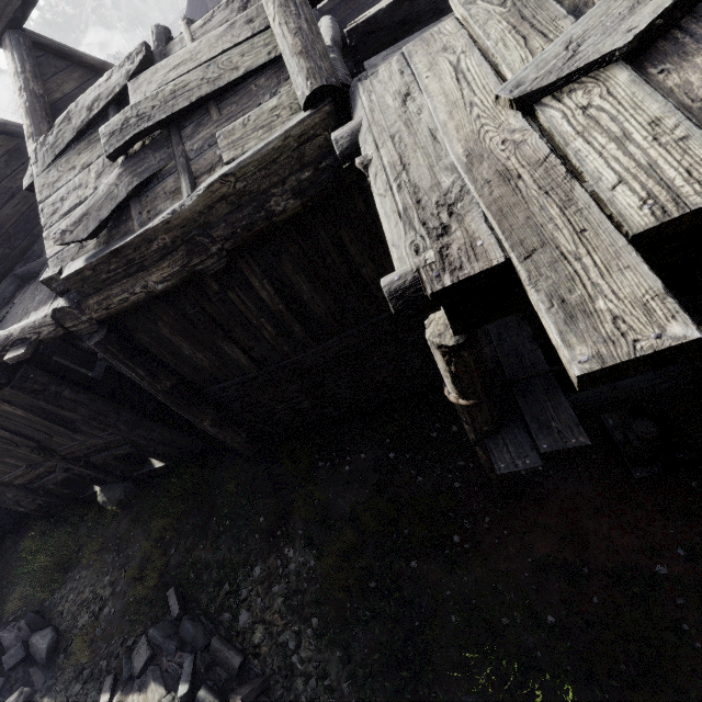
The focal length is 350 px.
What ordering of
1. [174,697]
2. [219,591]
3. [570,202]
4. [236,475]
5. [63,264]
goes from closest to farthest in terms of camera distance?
[570,202], [63,264], [174,697], [219,591], [236,475]

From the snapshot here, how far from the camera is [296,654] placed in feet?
18.2

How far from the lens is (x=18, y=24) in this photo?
615 cm

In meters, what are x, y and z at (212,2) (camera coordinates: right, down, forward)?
(-6.41, -16.08, 16.20)

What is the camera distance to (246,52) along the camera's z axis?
13.2 feet

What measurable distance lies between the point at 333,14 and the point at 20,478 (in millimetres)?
13560

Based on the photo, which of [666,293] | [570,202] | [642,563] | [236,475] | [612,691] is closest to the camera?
[666,293]

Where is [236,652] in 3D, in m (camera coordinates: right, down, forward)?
(-1.90, 4.98, 5.80)

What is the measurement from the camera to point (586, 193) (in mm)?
1873

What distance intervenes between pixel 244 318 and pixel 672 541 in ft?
21.6

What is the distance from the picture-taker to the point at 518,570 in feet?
16.6

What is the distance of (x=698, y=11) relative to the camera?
6.62 feet

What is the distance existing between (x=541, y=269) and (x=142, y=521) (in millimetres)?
10024

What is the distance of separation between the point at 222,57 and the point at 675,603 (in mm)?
8408

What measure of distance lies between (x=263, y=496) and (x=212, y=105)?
7009 mm

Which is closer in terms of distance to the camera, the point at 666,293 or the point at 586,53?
the point at 666,293

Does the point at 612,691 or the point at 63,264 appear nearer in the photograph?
the point at 612,691

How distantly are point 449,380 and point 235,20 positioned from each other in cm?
492

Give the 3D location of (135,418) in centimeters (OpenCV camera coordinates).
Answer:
(-475, 149, 773)

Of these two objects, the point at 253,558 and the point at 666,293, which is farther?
the point at 253,558

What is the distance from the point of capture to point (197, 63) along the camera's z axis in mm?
4219

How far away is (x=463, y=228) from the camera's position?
2.17 meters

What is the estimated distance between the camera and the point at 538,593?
480cm
